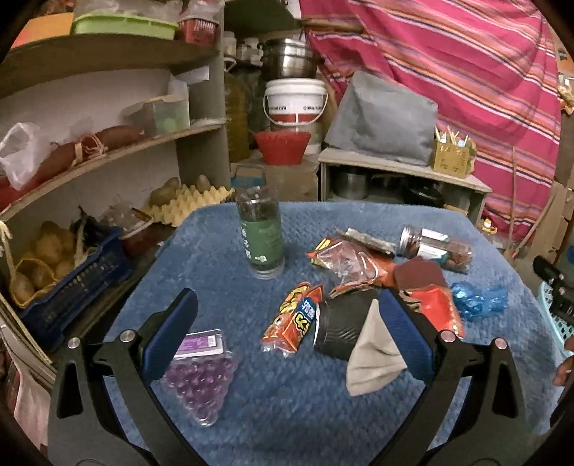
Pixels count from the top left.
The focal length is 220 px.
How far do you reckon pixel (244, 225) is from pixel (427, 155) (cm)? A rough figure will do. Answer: Roughly 84cm.
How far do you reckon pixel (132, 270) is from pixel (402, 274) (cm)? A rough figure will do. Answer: Roughly 59cm.
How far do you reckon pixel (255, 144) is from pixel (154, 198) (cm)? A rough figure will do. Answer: Roughly 61cm.
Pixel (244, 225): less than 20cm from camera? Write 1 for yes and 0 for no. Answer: 0
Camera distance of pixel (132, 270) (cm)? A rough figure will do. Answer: Roughly 47cm.
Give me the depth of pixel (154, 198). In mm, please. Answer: Roughly 694mm.
